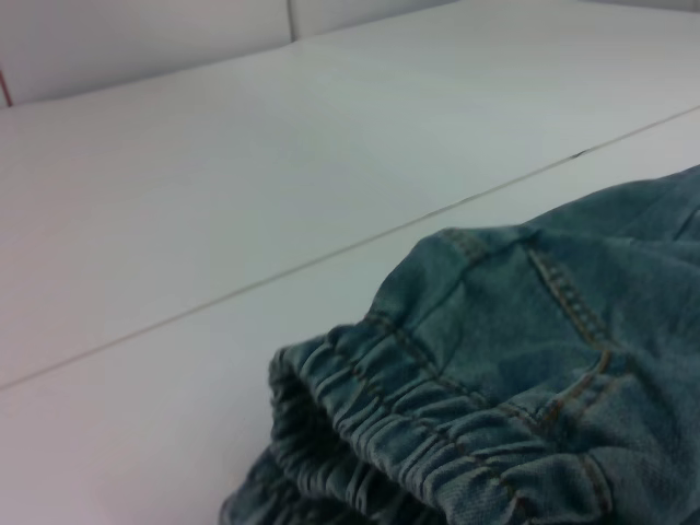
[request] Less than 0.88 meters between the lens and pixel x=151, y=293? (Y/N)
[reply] Y
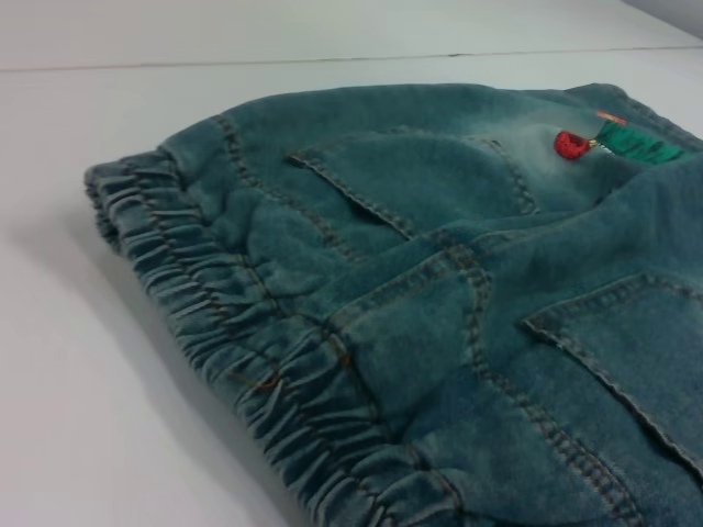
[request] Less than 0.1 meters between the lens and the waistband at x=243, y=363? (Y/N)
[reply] N
